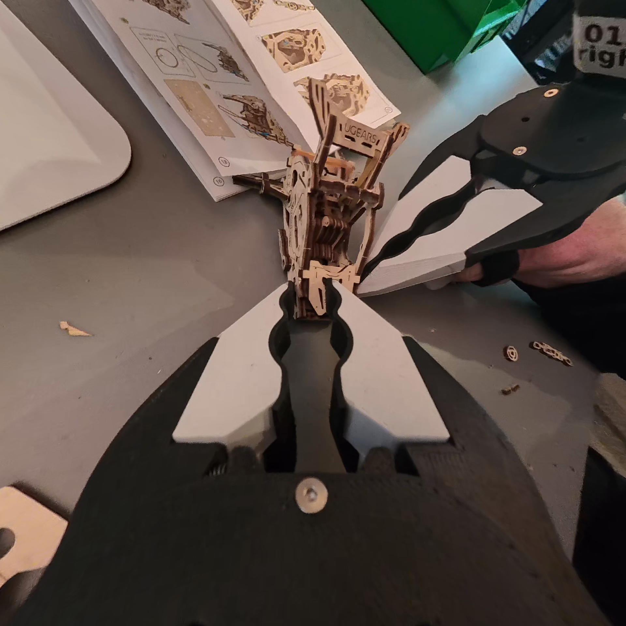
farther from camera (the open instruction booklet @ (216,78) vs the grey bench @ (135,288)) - The open instruction booklet
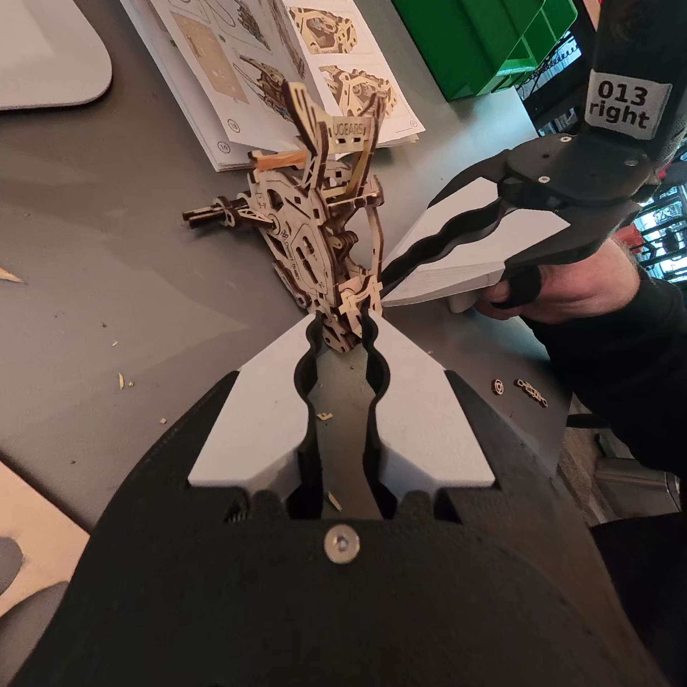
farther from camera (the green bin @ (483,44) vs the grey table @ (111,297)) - The green bin
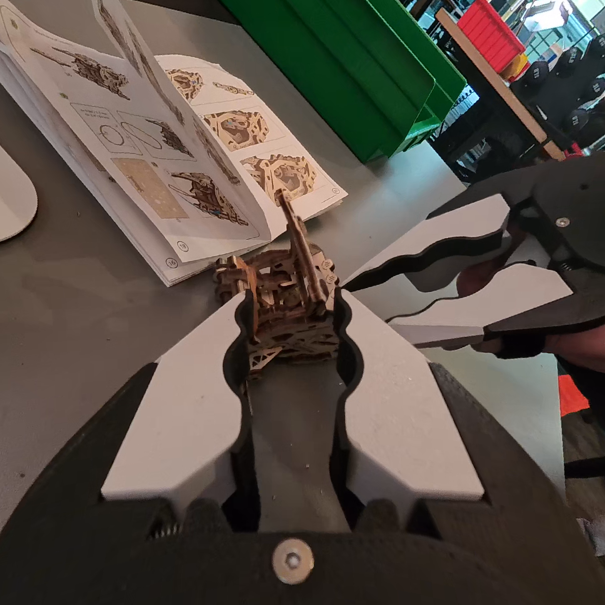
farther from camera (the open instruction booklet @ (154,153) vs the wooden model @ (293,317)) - The open instruction booklet
